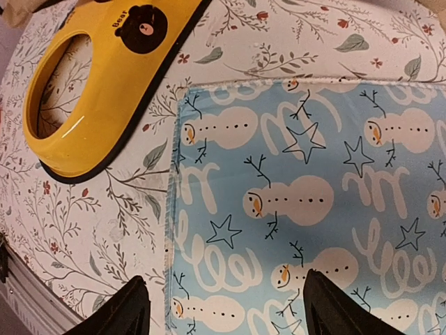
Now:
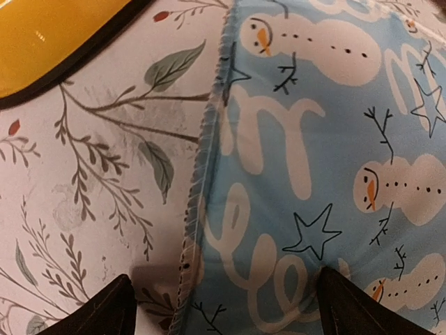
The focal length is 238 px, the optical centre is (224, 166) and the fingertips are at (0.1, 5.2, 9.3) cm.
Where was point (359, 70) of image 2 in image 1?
[241, 136]
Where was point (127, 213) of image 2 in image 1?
[143, 230]
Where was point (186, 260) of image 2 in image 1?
[166, 247]
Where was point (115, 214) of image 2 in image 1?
[138, 231]
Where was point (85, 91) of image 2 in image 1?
[118, 172]
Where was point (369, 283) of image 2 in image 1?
[275, 267]
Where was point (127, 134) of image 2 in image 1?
[139, 192]
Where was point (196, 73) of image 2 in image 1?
[165, 158]
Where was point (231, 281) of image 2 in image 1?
[185, 260]
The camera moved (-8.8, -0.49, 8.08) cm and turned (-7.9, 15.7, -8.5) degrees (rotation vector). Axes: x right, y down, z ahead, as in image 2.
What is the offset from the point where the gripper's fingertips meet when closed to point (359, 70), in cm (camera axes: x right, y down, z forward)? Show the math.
Same point in image 1: (241, 136)
Lens distortion: too large to triangulate
Depth ~ 9.1 cm
Right of the camera ~ 6.2 cm
Down from the camera ~ -4.4 cm
Offset = (right, down, depth) - fingertips = (6.2, -4.4, 9.1) - (0.1, 5.2, 9.3) = (6.1, -9.6, -0.2) cm
If I closed now, would that point be between the fingertips? no
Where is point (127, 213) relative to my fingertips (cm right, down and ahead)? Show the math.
Same point in image 1: (143, 230)
Lens distortion: small
Corrected for the turn = (143, 230) rotated by (7.9, -15.7, 8.5) degrees = (56, 183)
Shift in x = 56 - 127 = -71 px
Pixels from centre = 56 - 224 = -168 px
Depth = (focal length * move right - pixels from centre * move ahead) / shift = (238 * (-8.8) - (-168) * 8.08) / (-71) = (-2094.4 - (-1357.44)) / (-71) = -736.96 / (-71) = 10.4 cm
Right of the camera ~ -4.5 cm
Down from the camera ~ 2.2 cm
Offset = (right, down, depth) - fingertips = (-4.5, 2.2, 10.4) - (0.1, 5.2, 9.3) = (-4.6, -3.0, 1.1) cm
If I closed now, would that point be between the fingertips? no
